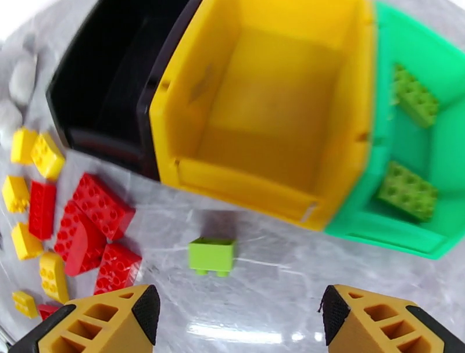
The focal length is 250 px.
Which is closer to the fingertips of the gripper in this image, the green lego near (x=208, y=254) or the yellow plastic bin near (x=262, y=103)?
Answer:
The green lego.
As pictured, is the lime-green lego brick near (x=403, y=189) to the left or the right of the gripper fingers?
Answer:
Right.
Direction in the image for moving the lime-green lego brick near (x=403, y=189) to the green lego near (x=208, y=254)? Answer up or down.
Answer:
Down.
